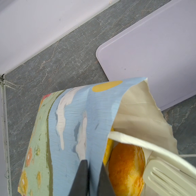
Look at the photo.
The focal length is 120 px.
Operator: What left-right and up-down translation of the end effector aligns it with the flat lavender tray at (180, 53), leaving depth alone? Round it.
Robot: 26 centimetres right, 6 centimetres up
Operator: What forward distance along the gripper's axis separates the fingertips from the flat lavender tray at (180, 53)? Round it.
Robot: roughly 27 centimetres
